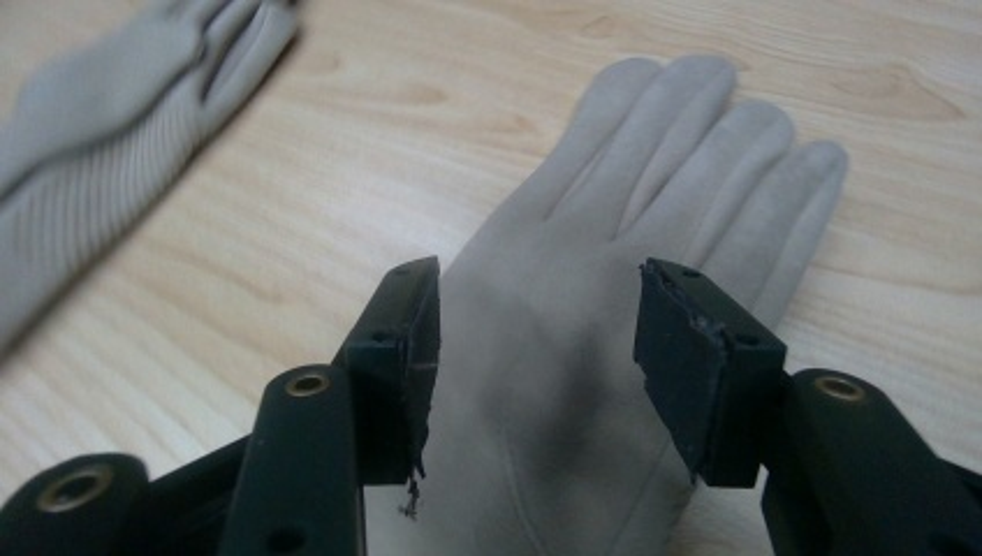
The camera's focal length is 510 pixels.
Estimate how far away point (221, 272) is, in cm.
16.3
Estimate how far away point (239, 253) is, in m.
0.166
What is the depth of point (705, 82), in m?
0.173
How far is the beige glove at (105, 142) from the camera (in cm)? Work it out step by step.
True span ≈ 6.5 cm
Endpoints: (34, 75), (159, 193)
Apparent span = sqrt((159 - 34)^2 + (193 - 75)^2) = 172 px
Depth = focal length * true span / apparent span = 510 * 6.5 / 172 = 19.3 cm
